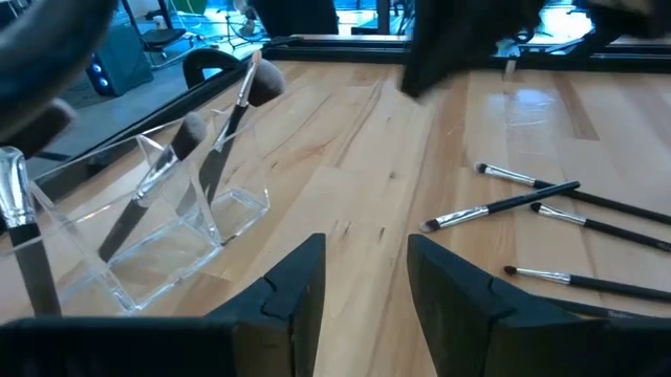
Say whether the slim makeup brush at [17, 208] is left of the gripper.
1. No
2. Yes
2. Yes
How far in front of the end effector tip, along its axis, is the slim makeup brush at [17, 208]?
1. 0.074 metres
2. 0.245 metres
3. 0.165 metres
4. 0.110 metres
1. 0.074 metres
